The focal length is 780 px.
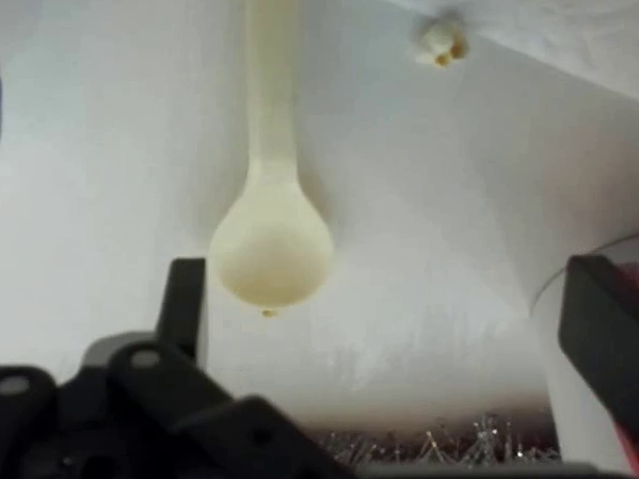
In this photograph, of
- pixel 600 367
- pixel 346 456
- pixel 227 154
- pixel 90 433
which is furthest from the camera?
pixel 346 456

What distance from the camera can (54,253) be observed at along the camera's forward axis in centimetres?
23.3

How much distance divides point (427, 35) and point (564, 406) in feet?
0.371

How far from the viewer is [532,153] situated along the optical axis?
0.209m

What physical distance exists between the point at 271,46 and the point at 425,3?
0.116 ft

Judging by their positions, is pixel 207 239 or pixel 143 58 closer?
pixel 143 58

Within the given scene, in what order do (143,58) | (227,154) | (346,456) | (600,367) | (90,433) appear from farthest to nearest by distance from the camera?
(346,456)
(227,154)
(143,58)
(600,367)
(90,433)

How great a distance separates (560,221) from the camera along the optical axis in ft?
0.757

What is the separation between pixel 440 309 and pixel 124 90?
130mm

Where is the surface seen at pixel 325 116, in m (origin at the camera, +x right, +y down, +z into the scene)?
(0.001, -0.031, 0.196)

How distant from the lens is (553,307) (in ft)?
0.796

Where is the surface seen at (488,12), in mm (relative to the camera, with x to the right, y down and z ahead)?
(37, -50, 174)

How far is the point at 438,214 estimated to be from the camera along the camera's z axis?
0.227m

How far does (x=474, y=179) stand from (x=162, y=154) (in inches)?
3.31

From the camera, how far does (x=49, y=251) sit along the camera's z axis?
232 millimetres

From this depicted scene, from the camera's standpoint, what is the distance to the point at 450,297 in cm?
25.7

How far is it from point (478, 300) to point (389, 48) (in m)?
0.107

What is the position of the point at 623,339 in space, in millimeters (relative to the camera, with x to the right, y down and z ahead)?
(54, 18, 147)

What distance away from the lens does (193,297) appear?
0.141 metres

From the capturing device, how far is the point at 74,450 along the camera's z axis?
11.2cm

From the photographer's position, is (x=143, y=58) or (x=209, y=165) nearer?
(x=143, y=58)

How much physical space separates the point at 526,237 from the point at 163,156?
108 millimetres

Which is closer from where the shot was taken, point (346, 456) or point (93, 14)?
point (93, 14)
